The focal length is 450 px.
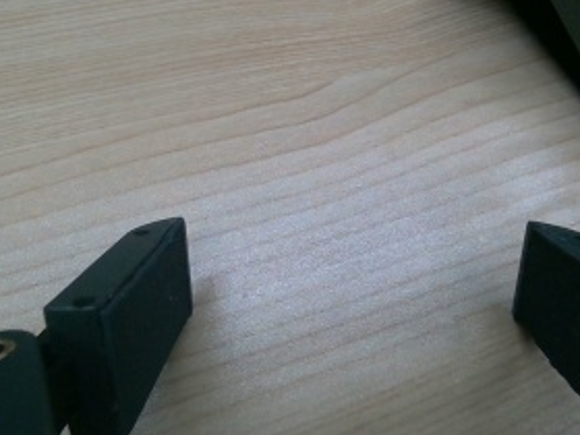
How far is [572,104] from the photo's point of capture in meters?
0.133

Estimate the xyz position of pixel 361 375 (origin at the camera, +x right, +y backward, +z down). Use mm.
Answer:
(16, -98, 35)

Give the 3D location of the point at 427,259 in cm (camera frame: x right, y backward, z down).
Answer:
(3.4, -11.1, 1.1)

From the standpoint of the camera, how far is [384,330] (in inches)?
4.05

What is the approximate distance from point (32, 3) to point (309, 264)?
5.45 inches

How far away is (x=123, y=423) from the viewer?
0.214 feet

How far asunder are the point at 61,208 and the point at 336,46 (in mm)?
96

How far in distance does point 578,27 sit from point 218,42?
4.25 inches

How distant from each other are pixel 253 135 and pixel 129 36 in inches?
2.38

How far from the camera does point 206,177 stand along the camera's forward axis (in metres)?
0.124

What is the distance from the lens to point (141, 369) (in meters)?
0.072

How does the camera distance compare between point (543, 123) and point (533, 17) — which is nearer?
point (543, 123)

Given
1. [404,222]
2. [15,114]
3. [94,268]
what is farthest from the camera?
[15,114]

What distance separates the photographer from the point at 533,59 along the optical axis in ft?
0.467

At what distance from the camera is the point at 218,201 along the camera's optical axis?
12.0cm

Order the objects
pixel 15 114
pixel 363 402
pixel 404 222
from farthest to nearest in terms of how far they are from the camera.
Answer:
1. pixel 15 114
2. pixel 404 222
3. pixel 363 402

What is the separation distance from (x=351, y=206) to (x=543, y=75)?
0.079 metres

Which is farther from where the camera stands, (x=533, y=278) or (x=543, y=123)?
(x=543, y=123)

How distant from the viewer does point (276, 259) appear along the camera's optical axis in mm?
112

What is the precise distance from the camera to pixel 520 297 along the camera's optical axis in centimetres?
9.6

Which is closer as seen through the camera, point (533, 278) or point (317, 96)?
point (533, 278)

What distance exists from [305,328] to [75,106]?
0.315 ft

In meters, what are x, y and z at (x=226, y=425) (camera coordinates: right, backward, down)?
(-0.013, -0.095, 0.044)
